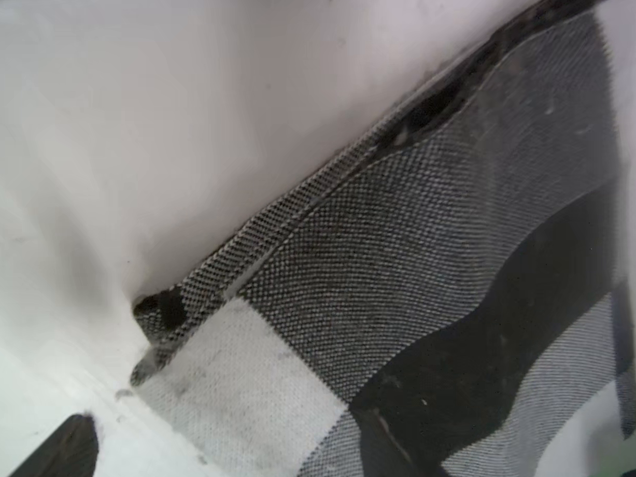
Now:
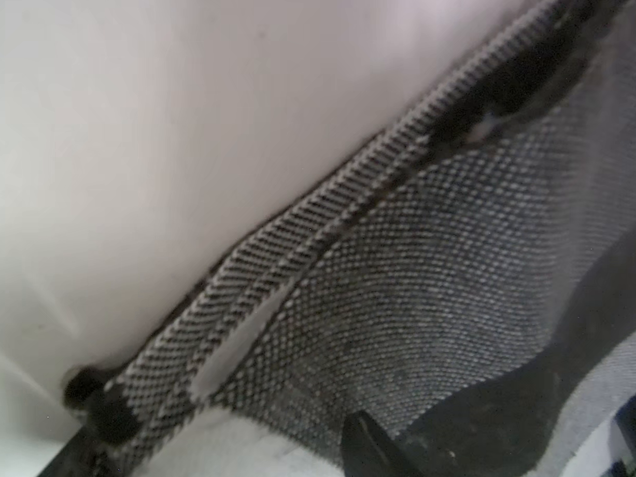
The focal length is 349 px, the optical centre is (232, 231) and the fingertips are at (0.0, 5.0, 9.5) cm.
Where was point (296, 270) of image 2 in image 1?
[291, 227]
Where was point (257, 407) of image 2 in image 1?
[265, 306]
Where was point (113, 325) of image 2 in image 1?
[171, 267]
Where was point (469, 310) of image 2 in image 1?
[416, 267]
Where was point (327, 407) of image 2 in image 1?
[316, 331]
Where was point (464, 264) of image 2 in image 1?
[407, 230]
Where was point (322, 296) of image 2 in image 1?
[308, 241]
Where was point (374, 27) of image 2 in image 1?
[339, 83]
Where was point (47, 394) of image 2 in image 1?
[127, 307]
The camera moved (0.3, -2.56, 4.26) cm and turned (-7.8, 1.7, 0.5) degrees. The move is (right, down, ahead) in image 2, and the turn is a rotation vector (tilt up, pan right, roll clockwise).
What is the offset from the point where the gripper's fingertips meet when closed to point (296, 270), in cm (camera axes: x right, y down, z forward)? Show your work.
Same point in image 1: (291, 227)
Lens distortion: small
Corrected for the turn = (291, 227) rotated by (7.8, -1.7, -0.5) degrees = (281, 179)
Shift in y = 179 - 270 = -91 px
Pixels from centre = 179 - 231 = -52 px
Depth = (focal length * move down - pixels from centre * move ahead) / shift = (349 * (-2.56) - (-52) * 4.26) / (-91) = (-893.44 - (-221.52)) / (-91) = -671.92 / (-91) = 7.4 cm
Right of the camera = (x - centre x) * depth / focal length = (296 - 232) * 7.4 / 349 = 1.4 cm
Down from the camera = (y - centre y) * depth / focal length = (270 - 231) * 7.4 / 349 = 0.8 cm
Offset = (right, down, depth) - fingertips = (1.4, 0.8, 7.4) - (0.0, 5.0, 9.5) = (1.4, -4.2, -2.1) cm
Would the fingertips close on that exact spot? no
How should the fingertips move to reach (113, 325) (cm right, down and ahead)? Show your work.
Same point in image 1: (171, 267)
Lens distortion: small
Corrected for the turn = (171, 267) rotated by (7.8, -1.7, -0.5) degrees = (161, 220)
Shift in y = 220 - 325 = -105 px
Pixels from centre = 220 - 231 = -11 px
Depth = (focal length * move down - pixels from centre * move ahead) / shift = (349 * (-2.56) - (-11) * 4.26) / (-105) = (-893.44 - (-46.86)) / (-105) = -846.58 / (-105) = 8.1 cm
Right of the camera ~ -2.8 cm
Down from the camera ~ 2.0 cm
Offset = (right, down, depth) - fingertips = (-2.8, 2.0, 8.1) - (0.0, 5.0, 9.5) = (-2.8, -3.0, -1.4) cm
Would the fingertips close on that exact spot? no
